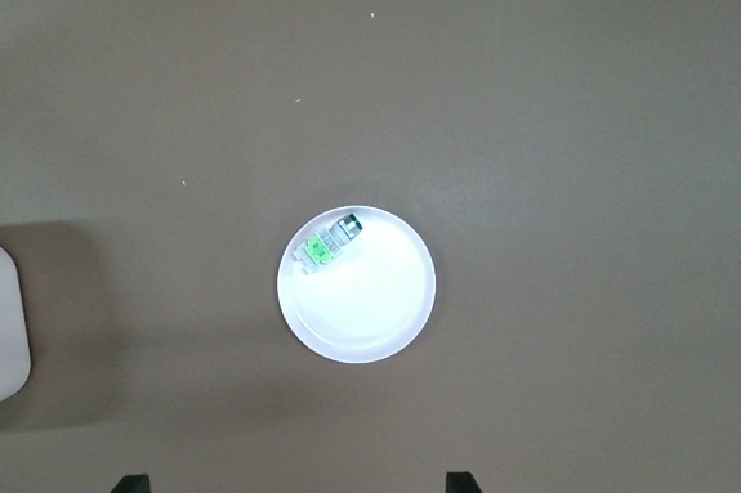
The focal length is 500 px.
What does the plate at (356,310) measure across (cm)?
18.5
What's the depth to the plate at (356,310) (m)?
0.599
